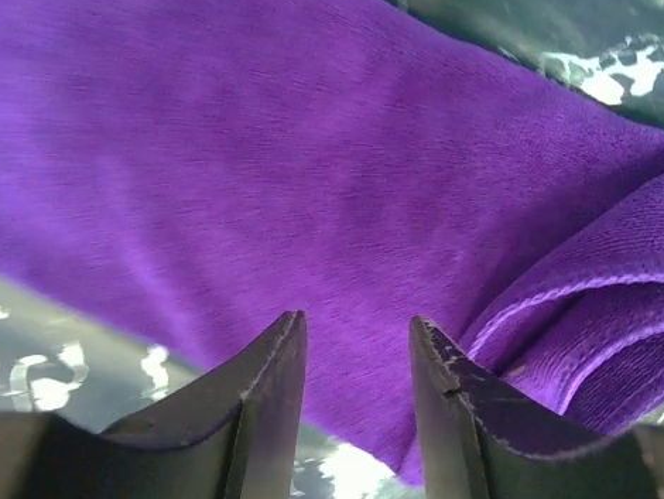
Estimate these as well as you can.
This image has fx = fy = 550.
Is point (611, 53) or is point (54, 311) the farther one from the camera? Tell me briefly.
Comparing point (611, 53) with point (54, 311), the object at greater depth is point (54, 311).
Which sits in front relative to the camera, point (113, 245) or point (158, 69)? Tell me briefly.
Of point (113, 245) and point (158, 69), the lower depth value goes to point (158, 69).
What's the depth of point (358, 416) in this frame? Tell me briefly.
Point (358, 416) is at a depth of 0.211 meters.
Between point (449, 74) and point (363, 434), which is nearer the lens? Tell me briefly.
Between point (449, 74) and point (363, 434), the nearer to the camera turns out to be point (449, 74).
